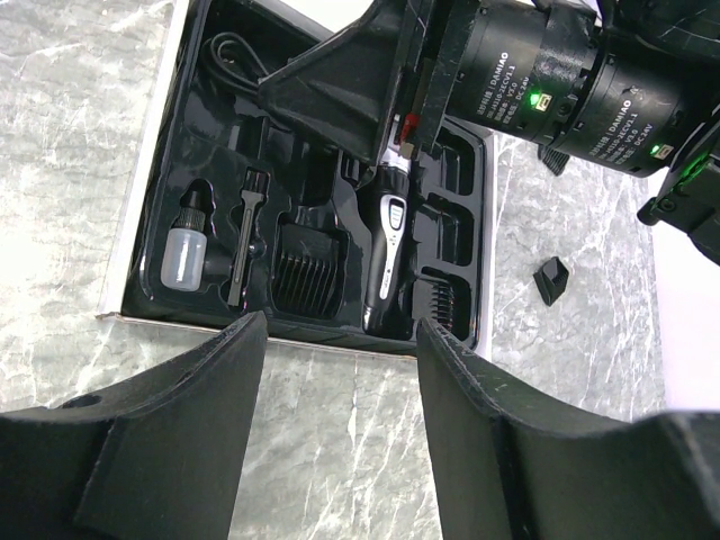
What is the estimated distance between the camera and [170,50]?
229mm

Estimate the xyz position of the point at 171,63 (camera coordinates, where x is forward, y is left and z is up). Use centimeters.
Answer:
(22.8, 9.8, 10.9)

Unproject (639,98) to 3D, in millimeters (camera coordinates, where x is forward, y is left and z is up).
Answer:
(184, -119, 74)

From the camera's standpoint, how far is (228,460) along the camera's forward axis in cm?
10.9

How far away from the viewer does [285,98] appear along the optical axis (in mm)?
231

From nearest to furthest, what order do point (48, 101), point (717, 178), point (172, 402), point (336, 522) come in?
1. point (172, 402)
2. point (717, 178)
3. point (48, 101)
4. point (336, 522)

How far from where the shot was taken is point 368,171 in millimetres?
315

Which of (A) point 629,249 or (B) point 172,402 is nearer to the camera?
(B) point 172,402

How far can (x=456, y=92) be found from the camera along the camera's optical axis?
204 mm

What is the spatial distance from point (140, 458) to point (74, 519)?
1.1 cm

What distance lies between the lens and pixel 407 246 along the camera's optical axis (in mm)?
331

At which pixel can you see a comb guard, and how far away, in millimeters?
(306, 276), 277 millimeters

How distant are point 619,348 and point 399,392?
406 millimetres

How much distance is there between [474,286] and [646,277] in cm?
48.9

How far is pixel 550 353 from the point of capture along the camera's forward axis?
1.668 ft

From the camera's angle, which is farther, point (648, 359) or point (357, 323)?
point (648, 359)

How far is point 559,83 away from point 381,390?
0.841 feet

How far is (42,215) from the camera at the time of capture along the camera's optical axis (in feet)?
0.78
